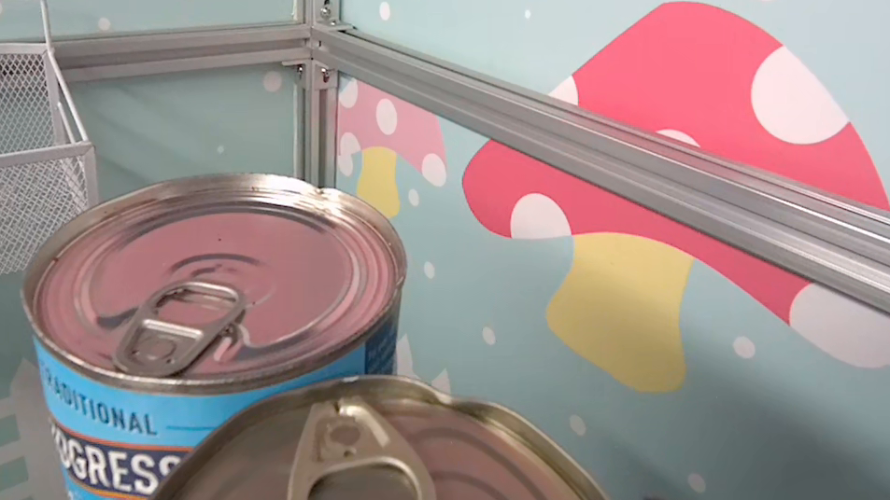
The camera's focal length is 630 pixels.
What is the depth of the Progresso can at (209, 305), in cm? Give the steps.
True size ≈ 8.5 cm
Endpoints: (45, 394), (379, 215)
Size in pixels = √((379 - 45)² + (394 - 215)²) = 379 px
Depth = focal length × true size / size in pixels = 630 × 8.5 / 379 = 14.1 cm
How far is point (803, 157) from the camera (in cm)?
31.3
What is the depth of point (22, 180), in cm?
37.6
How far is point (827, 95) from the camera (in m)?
0.30
